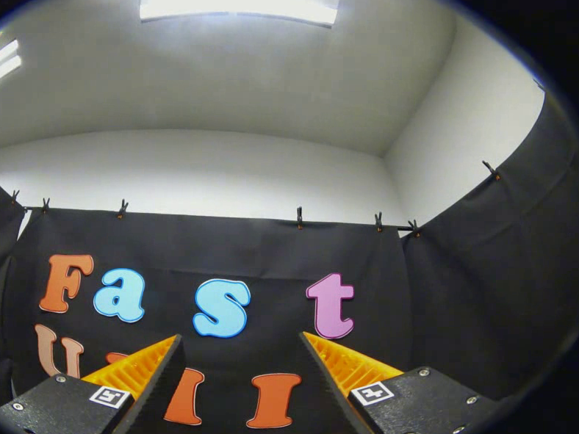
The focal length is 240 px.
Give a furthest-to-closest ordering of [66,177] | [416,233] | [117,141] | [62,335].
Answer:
[117,141], [66,177], [416,233], [62,335]

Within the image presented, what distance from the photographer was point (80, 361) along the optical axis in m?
0.419

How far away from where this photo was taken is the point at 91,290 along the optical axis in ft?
1.940

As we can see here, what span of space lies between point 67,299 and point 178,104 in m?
1.649

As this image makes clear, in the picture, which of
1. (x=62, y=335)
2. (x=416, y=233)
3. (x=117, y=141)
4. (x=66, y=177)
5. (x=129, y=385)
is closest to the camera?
(x=129, y=385)

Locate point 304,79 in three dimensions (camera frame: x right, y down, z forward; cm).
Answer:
(15.7, -103.5, 133.6)

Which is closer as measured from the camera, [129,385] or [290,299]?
[129,385]

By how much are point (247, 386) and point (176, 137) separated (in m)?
1.887

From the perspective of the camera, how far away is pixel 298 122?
68.09 inches

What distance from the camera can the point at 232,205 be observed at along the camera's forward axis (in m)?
1.484

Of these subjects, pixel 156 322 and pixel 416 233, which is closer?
pixel 156 322

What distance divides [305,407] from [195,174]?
5.333ft

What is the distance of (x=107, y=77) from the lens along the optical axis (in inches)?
41.01

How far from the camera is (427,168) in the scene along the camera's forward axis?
1.378 metres

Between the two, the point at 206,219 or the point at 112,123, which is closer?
the point at 206,219

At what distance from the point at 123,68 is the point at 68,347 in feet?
6.199

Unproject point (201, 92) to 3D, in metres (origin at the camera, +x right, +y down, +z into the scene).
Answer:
(-0.568, -1.042, 1.399)

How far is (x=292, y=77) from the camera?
1323 mm

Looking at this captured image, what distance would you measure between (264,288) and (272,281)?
0.036m

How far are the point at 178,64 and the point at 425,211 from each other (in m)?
1.956

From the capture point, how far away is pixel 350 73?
1.245 metres

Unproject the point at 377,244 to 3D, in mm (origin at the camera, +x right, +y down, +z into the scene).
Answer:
(374, 121, 942)

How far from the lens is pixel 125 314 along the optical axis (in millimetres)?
583
